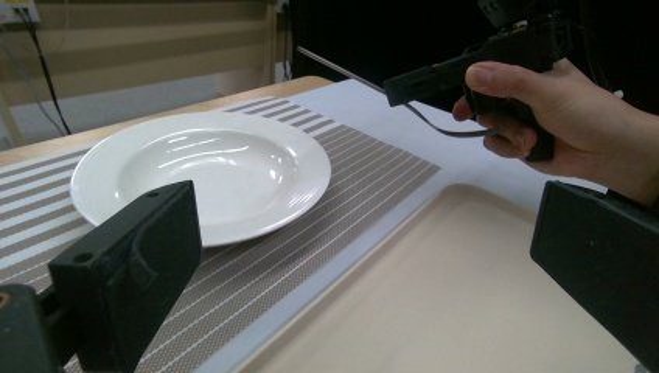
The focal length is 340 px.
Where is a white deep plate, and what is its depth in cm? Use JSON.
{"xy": [255, 165], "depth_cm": 35.1}
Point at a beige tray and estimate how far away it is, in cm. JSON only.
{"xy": [446, 305], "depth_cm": 23.9}
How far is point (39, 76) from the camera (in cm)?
117.5
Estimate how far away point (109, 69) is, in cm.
133.1
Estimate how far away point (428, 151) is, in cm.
43.6
